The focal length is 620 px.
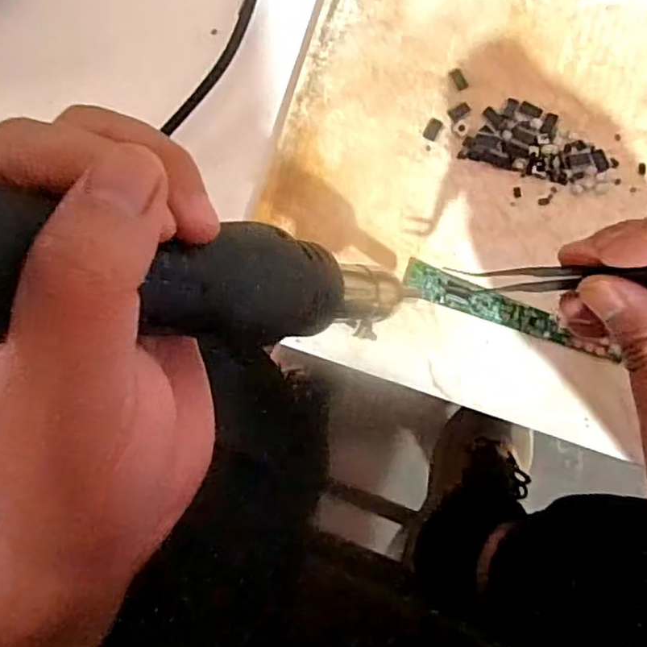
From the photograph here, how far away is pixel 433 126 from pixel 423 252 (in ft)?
0.204

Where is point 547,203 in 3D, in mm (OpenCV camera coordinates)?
(105, -58, 296)

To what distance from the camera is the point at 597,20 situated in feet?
0.965

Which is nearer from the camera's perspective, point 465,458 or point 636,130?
point 636,130

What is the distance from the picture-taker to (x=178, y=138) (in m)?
0.296

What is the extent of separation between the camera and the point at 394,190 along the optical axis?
0.976 feet

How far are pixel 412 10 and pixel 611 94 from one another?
0.340 feet

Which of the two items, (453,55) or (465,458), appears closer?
(453,55)

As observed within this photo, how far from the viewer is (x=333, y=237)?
0.982 feet

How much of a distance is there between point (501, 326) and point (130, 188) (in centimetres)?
21.3

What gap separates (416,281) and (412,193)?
43 millimetres

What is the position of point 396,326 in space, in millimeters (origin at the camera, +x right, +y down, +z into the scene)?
(34, 0, 299)

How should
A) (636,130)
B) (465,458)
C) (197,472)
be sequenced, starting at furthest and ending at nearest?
(465,458) > (636,130) > (197,472)

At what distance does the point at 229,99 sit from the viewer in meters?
0.304

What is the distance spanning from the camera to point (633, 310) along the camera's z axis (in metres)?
0.210

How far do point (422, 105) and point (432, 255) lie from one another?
7.3cm

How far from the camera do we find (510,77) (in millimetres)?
294

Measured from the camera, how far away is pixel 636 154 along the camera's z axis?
0.294 metres

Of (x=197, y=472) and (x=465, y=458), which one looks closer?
(x=197, y=472)

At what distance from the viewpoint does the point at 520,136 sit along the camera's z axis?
0.294 m

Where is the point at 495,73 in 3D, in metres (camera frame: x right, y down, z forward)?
(0.083, -0.122, 0.295)

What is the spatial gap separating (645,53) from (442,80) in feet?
0.314

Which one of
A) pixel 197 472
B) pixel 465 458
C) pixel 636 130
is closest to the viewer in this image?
pixel 197 472
